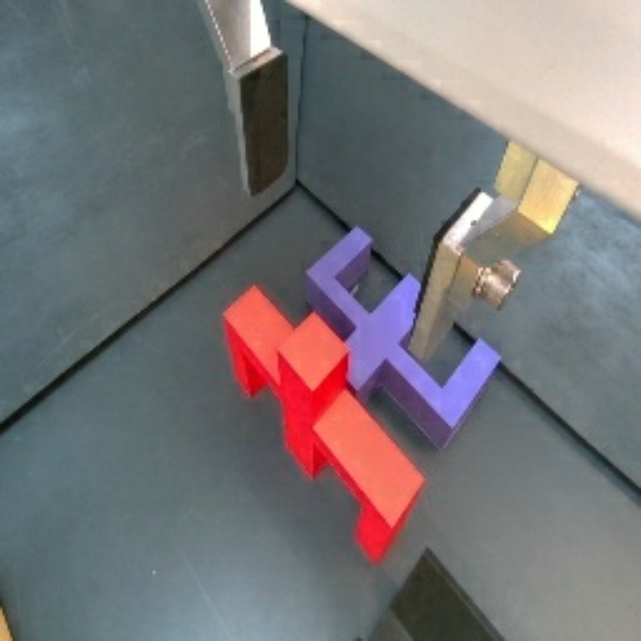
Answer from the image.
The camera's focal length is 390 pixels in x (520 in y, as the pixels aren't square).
Which is farther from the spot the photo was taken from, the surface at (214, 214) or the surface at (21, 199)?
surface at (214, 214)
the surface at (401, 299) further from lens than the surface at (374, 246)
(yes/no)
No.
Which one is closer up, the surface at (559, 306) or the surface at (542, 196)?
surface at (542, 196)
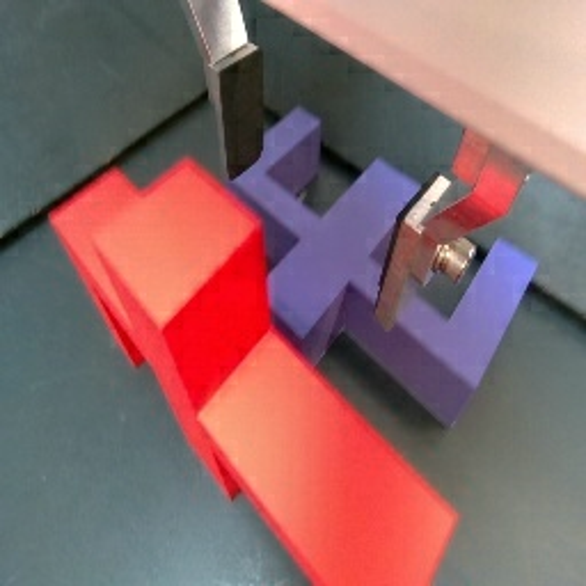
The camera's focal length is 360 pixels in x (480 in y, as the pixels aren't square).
Which is farther from the spot the photo was taken from, the surface at (204, 275) or the surface at (154, 156)?
surface at (154, 156)
the surface at (399, 94) further from lens than the surface at (246, 461)
(yes/no)
Yes.
Which one is closer up, the surface at (392, 344) or the surface at (99, 163)?
surface at (392, 344)
